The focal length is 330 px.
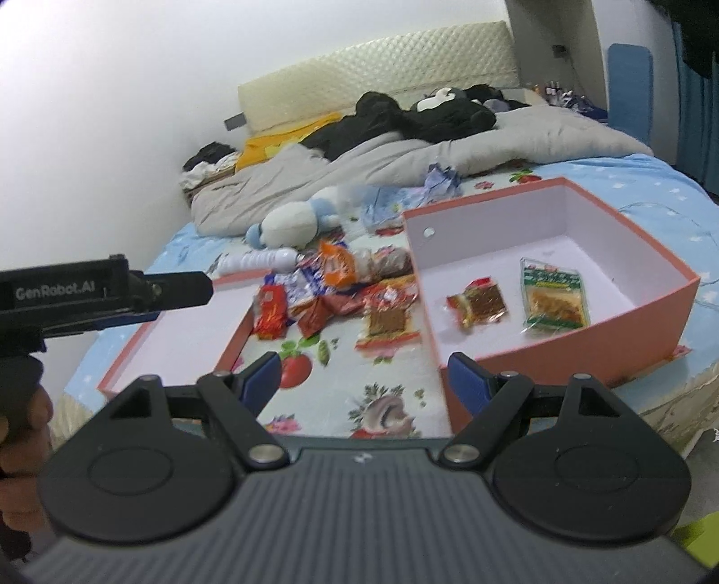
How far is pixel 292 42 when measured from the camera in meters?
1.768

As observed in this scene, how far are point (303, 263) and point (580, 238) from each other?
0.524 meters

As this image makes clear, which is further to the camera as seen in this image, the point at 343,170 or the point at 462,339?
the point at 343,170

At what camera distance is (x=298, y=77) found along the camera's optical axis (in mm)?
1852

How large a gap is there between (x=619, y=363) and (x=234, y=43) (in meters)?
2.560

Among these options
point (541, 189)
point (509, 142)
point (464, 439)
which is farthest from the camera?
point (509, 142)

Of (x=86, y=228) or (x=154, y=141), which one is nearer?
(x=86, y=228)

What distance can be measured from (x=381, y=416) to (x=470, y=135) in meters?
0.904

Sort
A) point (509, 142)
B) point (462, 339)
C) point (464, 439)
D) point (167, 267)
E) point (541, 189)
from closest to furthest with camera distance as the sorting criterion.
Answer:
point (464, 439), point (462, 339), point (541, 189), point (509, 142), point (167, 267)

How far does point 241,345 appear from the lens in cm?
54.7

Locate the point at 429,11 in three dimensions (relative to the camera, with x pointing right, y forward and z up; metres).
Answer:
(0.413, 1.596, 1.717)

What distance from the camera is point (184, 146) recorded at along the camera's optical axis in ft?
6.574

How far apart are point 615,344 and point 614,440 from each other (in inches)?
10.44

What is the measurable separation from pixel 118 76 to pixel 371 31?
1624 mm

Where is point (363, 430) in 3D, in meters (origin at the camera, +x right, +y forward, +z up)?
(-0.001, 0.361, -0.176)

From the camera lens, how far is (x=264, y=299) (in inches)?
23.13

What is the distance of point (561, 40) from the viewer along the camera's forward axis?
4.935 ft

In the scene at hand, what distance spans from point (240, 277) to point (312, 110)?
165.8cm

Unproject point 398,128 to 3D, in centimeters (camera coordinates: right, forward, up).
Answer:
(11.5, 105.7, 51.8)

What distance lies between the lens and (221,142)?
2190 millimetres

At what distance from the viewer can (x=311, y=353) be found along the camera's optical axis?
0.495m

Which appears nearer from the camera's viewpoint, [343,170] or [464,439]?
[464,439]

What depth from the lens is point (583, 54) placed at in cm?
137.9
